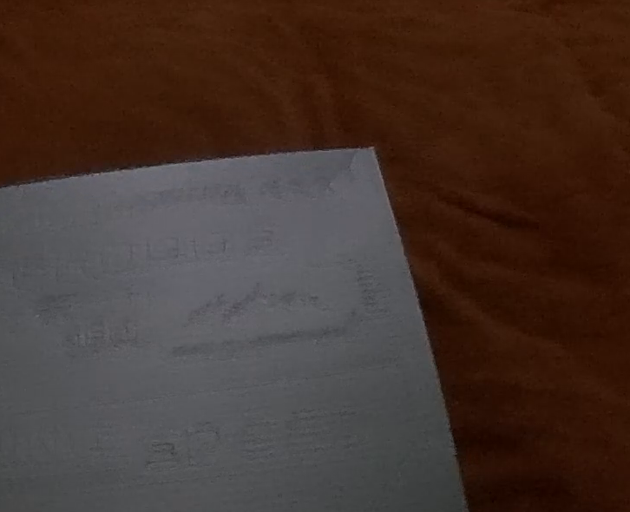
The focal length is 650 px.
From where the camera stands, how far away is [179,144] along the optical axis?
0.58 meters

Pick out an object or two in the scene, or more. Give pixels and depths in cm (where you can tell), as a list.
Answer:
- grey box [121,377]
- orange blanket [573,152]: 58.1 cm

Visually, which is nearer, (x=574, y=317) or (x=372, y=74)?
(x=574, y=317)

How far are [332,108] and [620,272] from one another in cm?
30.5

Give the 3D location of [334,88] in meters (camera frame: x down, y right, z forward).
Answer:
(-0.170, 0.020, 0.639)

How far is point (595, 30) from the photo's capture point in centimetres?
73.9

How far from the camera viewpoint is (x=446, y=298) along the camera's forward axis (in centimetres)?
46.6

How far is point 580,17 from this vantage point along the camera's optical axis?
0.76 metres

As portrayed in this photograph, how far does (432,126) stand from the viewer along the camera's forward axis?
60.2 centimetres

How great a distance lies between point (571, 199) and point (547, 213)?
0.113ft

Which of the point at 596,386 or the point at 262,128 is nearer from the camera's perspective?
the point at 596,386

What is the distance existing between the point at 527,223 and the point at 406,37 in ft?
0.96

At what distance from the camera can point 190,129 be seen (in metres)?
0.59

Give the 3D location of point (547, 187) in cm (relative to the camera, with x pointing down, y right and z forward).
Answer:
(-6.7, 20.6, 54.9)

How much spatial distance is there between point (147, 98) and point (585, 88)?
18.14 inches

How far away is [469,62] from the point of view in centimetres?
67.4

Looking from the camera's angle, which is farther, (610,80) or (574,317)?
(610,80)

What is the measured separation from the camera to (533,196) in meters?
0.54
